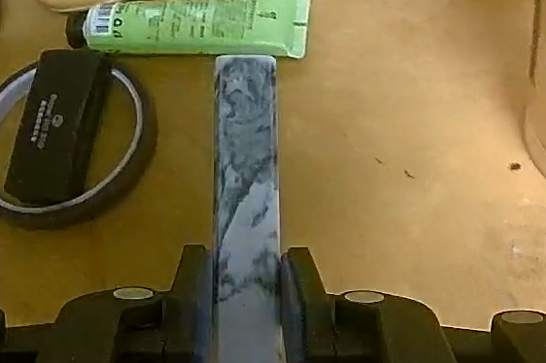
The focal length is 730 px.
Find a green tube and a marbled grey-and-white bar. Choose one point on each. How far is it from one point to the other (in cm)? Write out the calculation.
Green tube: at (186, 25), depth ~ 32.1 cm
Marbled grey-and-white bar: at (245, 341), depth ~ 12.3 cm
Gap across the image ~ 7.7 cm
Depth gap = 32.1 - 12.3 = 19.8 cm
Distance = sqrt(gap across the image**2 + depth gap**2) = sqrt(7.7**2 + 19.8**2) = 21.2 cm
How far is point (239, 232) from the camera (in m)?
0.14
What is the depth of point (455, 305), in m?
0.24
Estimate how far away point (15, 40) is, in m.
0.37
